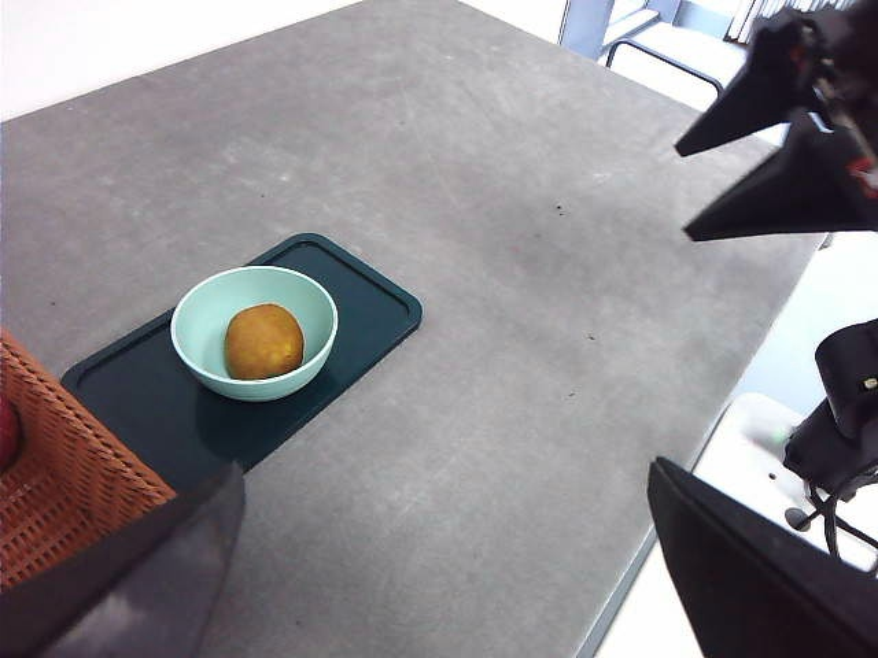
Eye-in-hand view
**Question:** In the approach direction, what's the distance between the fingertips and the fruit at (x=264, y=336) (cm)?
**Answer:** 34.0cm ahead.

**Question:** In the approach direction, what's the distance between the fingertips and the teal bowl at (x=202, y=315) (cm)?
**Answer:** 36.0cm ahead.

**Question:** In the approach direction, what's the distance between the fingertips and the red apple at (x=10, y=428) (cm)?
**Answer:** 24.8cm ahead.

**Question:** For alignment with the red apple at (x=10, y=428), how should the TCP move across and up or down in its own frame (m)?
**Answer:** The sideways and vertical offset from the gripper's axis to the red apple at (x=10, y=428) is 0.283m to the left and 0.128m down.

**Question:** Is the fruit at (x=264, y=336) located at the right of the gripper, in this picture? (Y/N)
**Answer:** N.

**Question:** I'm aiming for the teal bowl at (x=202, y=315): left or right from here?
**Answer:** Left, I think.

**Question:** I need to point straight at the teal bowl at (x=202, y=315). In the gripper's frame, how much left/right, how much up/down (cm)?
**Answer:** Move the gripper 19.6cm to the left and 9.1cm down.

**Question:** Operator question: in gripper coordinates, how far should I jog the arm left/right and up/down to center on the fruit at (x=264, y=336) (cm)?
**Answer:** Aligning the claw with the fruit at (x=264, y=336) in the gripper frame takes 14.3cm to the left and 10.1cm down.

